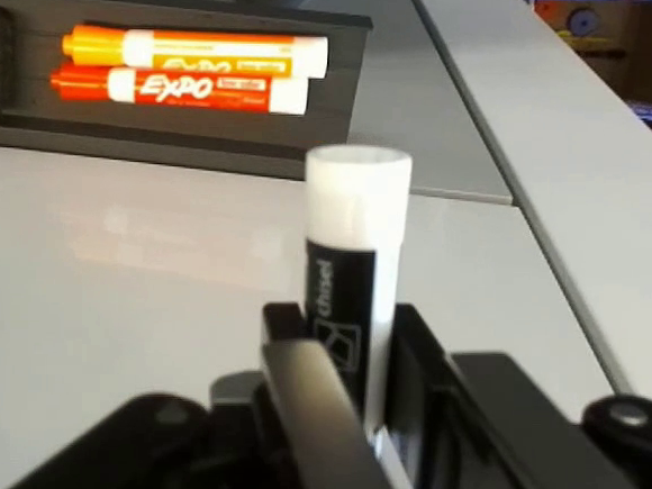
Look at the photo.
The depth at the white marker at 358,195 is 14.3 cm.
The straight-line distance between point 408,54 and the white marker at 358,195 is 50.8 cm.
Looking at point 480,480 and point 408,54, what sits nearer the lens is point 480,480.
Ranking point 352,44 and point 96,269 by depth, the farther comes out as point 352,44.
Point 486,250 has a depth from the camera of 38.1 cm.
The camera sees point 195,42 at a depth of 37.3 cm.
The z-distance from the camera to point 123,380 is 26.1 cm.
